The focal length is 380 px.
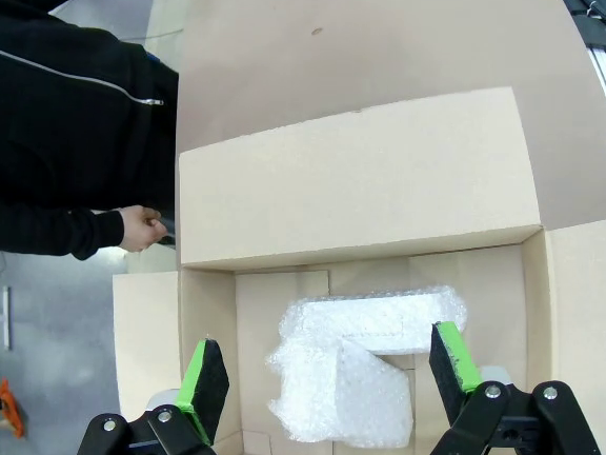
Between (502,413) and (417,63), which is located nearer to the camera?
(502,413)

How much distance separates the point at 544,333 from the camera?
27.4cm

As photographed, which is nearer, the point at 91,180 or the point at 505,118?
the point at 505,118

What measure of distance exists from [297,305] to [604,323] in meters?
0.279

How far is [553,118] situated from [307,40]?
13.29 inches

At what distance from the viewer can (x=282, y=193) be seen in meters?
0.346

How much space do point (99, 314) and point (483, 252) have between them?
6.424 ft

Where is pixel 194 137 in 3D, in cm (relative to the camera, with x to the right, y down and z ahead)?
(-16.0, -13.3, 53.7)

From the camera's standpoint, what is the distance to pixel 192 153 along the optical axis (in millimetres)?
391

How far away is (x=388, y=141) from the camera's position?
1.034 feet

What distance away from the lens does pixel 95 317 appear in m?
1.806

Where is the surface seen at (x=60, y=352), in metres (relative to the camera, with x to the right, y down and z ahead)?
(-1.474, 0.752, 1.903)

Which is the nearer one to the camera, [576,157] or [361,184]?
[361,184]

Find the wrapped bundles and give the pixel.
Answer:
(362,366)

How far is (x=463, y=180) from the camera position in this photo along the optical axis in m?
0.289

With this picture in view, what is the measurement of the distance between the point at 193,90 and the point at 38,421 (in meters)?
2.681

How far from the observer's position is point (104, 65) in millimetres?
558

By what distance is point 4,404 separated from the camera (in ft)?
6.611
